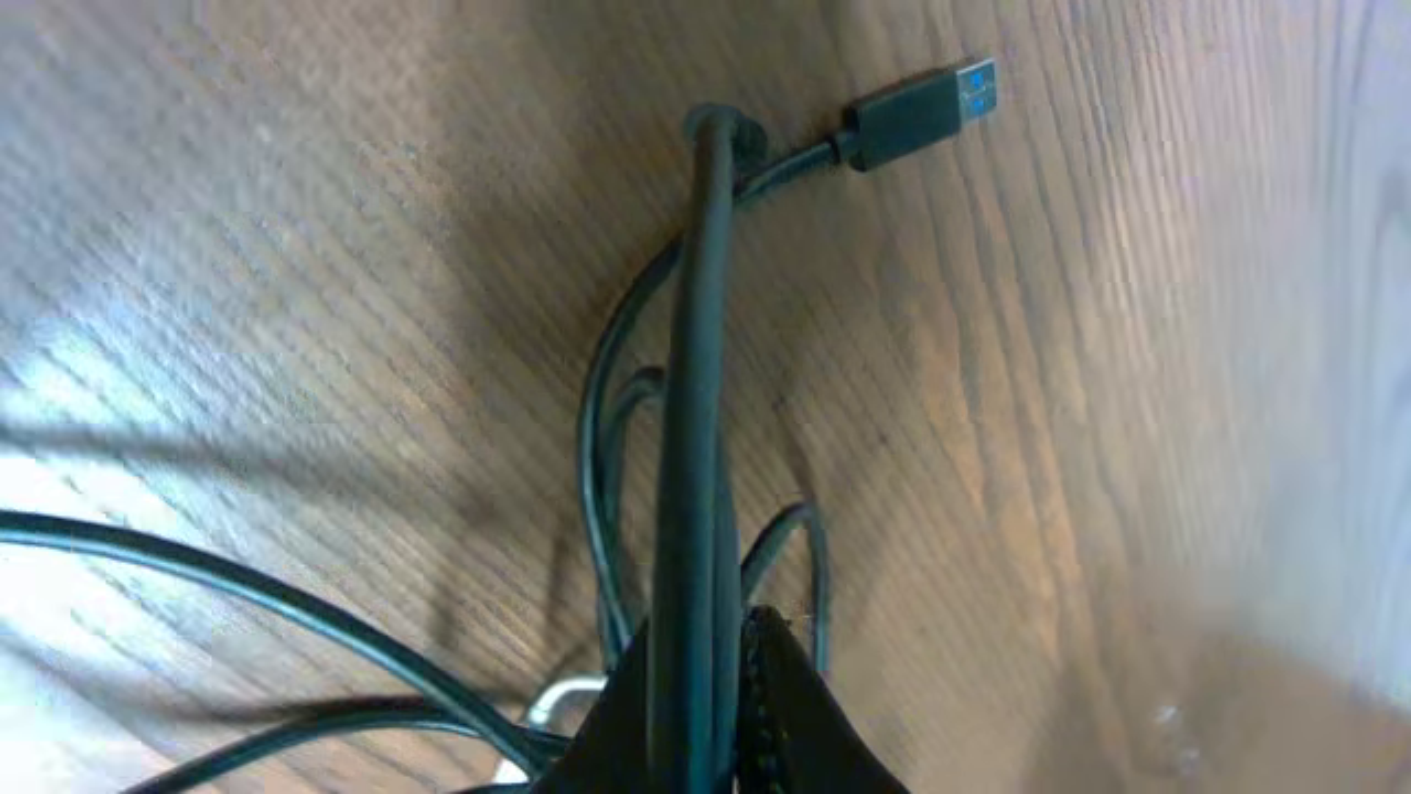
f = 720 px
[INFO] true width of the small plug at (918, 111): 1.5 cm
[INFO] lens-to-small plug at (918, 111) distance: 16.6 cm
